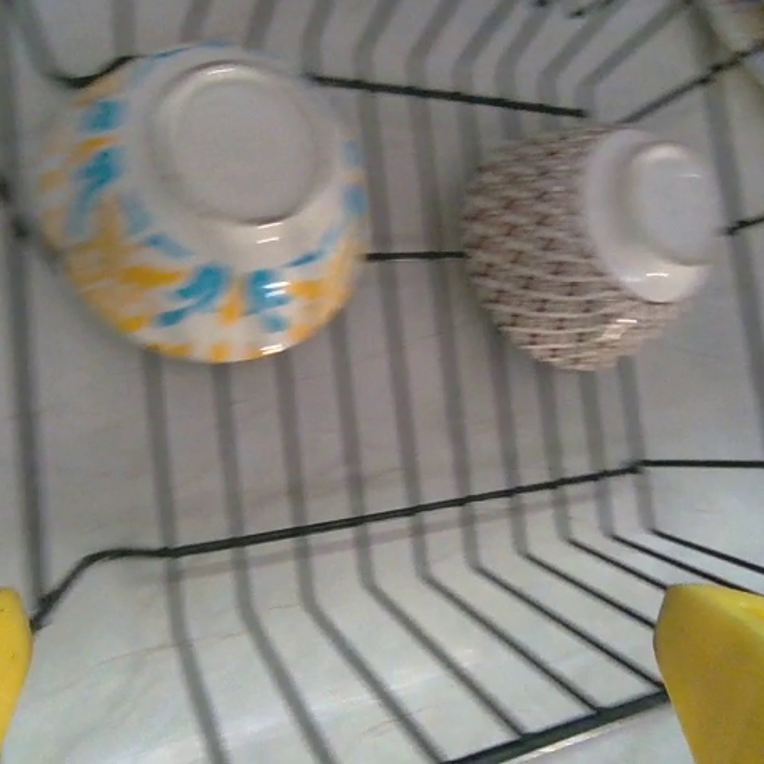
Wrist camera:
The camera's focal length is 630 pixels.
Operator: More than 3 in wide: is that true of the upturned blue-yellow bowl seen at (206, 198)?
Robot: Yes.
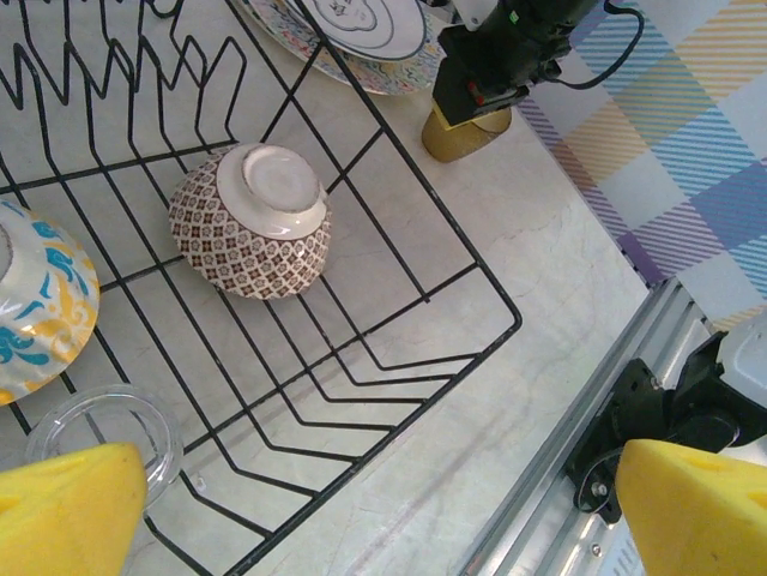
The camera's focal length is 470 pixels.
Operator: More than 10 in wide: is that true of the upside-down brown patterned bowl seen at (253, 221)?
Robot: No.
